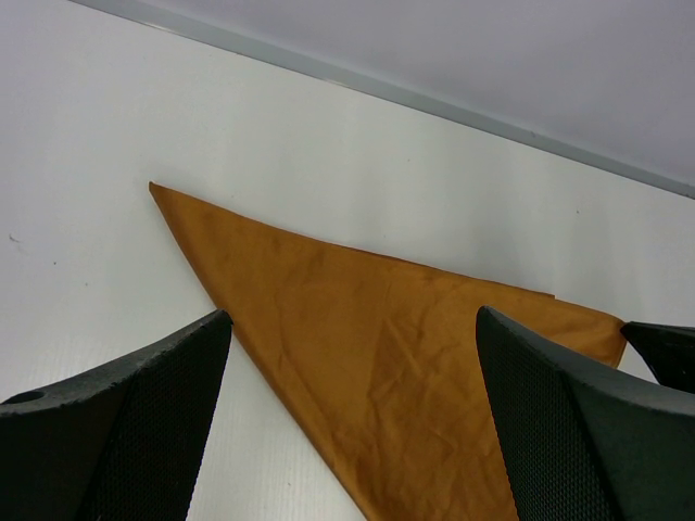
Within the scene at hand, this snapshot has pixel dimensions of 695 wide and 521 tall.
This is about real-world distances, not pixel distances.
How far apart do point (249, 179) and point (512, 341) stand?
0.346m

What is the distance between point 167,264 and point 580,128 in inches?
22.15

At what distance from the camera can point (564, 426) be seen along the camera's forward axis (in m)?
0.087

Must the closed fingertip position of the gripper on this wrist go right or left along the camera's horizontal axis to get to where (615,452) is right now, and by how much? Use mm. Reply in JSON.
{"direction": "right", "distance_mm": 45}

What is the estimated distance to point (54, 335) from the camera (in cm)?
32.6

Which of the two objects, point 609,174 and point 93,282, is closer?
point 93,282

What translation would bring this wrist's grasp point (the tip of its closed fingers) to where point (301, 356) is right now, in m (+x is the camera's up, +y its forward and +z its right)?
(-0.068, 0.245, -0.046)

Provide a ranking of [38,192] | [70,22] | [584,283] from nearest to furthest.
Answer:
[38,192], [70,22], [584,283]

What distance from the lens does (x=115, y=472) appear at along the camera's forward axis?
0.079 meters

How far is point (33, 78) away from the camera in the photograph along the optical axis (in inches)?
14.16

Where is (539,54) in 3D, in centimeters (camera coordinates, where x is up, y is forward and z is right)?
(23.0, 46.6, 20.5)

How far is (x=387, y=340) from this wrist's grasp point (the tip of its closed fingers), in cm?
29.0

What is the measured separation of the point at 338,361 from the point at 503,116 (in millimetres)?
400

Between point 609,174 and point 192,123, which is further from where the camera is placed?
point 609,174

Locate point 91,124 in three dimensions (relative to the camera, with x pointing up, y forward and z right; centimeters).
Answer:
(12.2, 37.0, -22.9)

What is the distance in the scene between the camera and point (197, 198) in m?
0.391

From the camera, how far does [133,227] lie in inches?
14.35

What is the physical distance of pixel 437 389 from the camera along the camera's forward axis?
44.1 centimetres

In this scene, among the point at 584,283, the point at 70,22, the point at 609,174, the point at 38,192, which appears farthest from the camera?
the point at 609,174

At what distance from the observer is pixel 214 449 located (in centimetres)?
35.2

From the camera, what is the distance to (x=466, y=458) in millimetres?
438

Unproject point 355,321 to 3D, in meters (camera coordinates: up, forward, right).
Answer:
(-0.058, 0.422, 0.002)

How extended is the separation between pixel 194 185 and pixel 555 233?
17.61 inches

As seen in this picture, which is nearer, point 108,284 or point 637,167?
point 108,284

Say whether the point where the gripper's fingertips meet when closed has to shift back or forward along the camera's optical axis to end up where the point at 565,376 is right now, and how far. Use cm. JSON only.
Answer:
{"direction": "back", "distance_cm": 6.1}

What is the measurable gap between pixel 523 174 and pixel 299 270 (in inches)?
13.35

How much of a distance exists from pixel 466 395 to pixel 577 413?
0.396 meters
